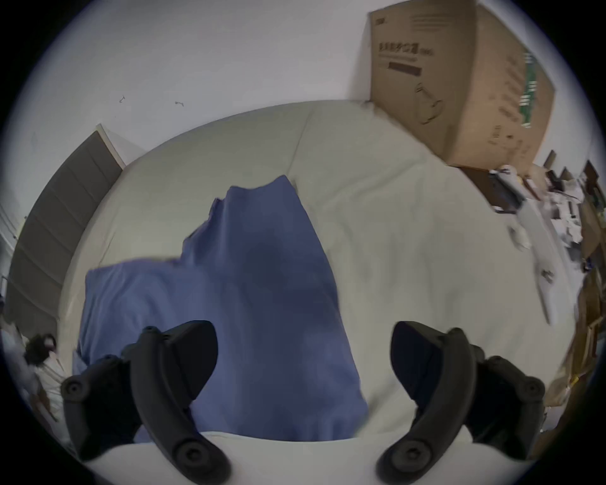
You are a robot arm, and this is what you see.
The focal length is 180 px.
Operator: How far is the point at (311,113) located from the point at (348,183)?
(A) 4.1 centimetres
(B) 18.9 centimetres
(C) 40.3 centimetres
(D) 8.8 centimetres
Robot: (C) 40.3 centimetres
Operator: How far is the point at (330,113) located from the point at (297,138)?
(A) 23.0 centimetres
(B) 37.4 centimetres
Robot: (A) 23.0 centimetres
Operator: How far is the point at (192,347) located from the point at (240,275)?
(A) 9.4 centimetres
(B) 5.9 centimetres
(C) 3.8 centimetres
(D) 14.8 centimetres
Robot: (D) 14.8 centimetres
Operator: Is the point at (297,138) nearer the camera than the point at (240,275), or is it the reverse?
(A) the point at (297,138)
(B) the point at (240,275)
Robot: (B) the point at (240,275)
